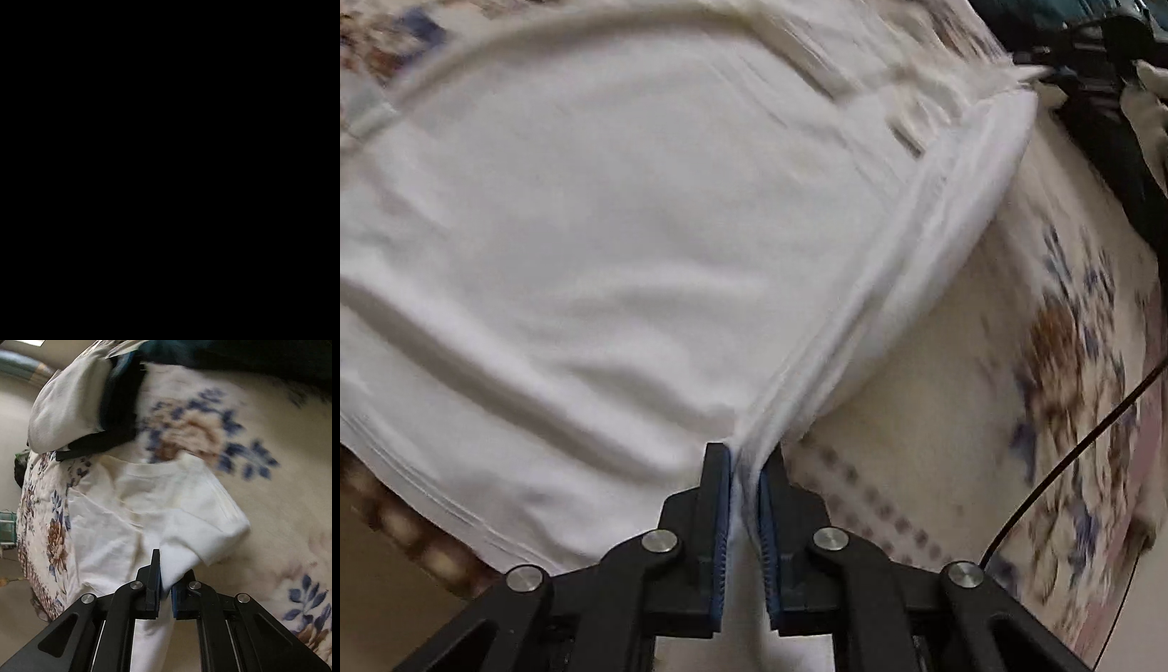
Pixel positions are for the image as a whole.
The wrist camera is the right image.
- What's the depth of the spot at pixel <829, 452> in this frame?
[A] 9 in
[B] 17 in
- [A]
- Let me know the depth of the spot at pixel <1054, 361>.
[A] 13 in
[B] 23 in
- [A]
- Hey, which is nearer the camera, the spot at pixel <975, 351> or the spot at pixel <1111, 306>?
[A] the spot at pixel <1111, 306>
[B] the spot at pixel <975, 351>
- [B]
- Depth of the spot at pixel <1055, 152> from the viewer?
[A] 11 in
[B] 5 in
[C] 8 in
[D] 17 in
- [D]
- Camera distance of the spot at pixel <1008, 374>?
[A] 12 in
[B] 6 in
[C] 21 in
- [A]
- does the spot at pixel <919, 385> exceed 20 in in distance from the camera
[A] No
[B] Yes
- [A]
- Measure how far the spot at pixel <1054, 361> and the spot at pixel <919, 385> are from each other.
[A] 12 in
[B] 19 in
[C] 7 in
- [C]
